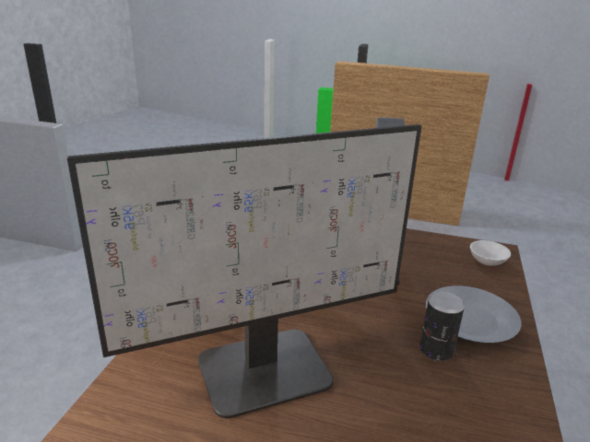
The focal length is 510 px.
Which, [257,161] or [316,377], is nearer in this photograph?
[257,161]

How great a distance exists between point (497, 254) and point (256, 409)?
79.6cm

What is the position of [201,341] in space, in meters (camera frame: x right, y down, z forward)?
(-0.186, 0.239, 1.004)

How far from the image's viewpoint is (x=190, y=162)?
2.297 feet

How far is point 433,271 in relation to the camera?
1.264 m

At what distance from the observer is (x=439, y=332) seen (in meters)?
0.942

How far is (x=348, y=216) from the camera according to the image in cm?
84.6

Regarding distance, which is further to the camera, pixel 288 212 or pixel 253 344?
pixel 253 344

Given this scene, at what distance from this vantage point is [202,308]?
2.675 feet

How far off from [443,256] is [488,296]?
207 mm

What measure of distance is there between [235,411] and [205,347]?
18.1 centimetres

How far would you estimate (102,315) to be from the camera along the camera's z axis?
0.753 m

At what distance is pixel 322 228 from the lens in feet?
2.744

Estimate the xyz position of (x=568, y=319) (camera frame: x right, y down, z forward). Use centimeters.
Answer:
(121.0, 43.9, 224.0)

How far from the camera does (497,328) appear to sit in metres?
1.065

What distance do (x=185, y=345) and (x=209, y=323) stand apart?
188 millimetres

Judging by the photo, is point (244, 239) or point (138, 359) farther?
point (138, 359)
